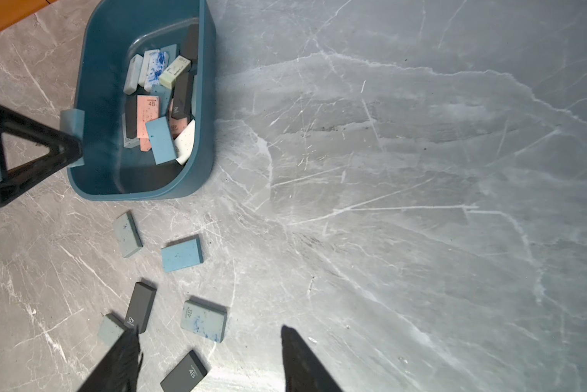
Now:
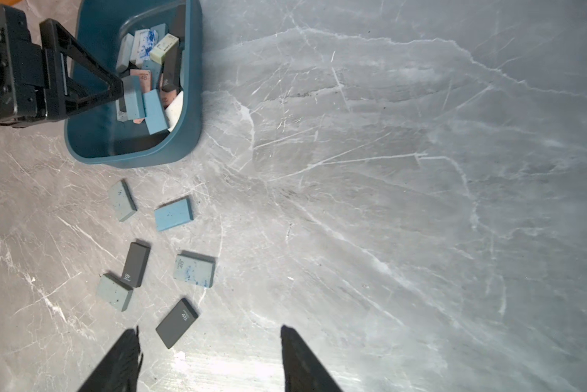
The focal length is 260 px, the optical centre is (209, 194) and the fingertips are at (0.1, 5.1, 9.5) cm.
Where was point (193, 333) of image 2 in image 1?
[201, 391]
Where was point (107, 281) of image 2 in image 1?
[109, 322]
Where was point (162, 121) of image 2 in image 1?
[171, 151]
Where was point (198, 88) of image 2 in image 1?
[211, 116]
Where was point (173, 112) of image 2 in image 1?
[183, 142]
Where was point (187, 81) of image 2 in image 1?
[199, 112]
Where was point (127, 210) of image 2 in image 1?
[132, 246]
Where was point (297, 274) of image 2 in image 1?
[321, 336]
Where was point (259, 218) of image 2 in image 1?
[276, 267]
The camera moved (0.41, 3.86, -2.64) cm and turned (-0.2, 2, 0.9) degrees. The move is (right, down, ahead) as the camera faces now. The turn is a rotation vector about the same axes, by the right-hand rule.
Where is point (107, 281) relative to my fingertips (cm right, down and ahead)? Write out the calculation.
Same point in image 1: (109, 322)
Lens distortion: small
Corrected for the turn = (109, 322) rotated by (0.2, -2, -0.9) degrees = (101, 324)
Parallax in y = 324 - 281 = 43 px
Pixels from centre = 324 - 194 = 130 px
Depth = (focal length * move down - pixels from centre * move ahead) / parallax = (260 * 3.86 - 130 * (-2.64)) / 43 = (1003.6 - (-343.2)) / 43 = 1346.8 / 43 = 31.3 cm
Right of the camera ~ -12.3 cm
Down from the camera ~ 9.7 cm
From the fingertips = (right, down, depth) - fingertips = (-12.3, 9.7, 31.3) - (0.1, 5.1, 9.5) = (-12.4, 4.6, 21.8) cm
Between the fingers? no
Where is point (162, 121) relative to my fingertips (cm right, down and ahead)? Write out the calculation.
Same point in image 1: (171, 151)
Lens distortion: small, but non-square pixels can throw off triangulation
Estimated depth ~ 31.0 cm
Right of the camera ~ -5.6 cm
Down from the camera ~ -8.1 cm
From the fingertips = (right, down, depth) - fingertips = (-5.6, -8.1, 31.0) - (0.1, 5.1, 9.5) = (-5.7, -13.2, 21.5) cm
Between the fingers? no
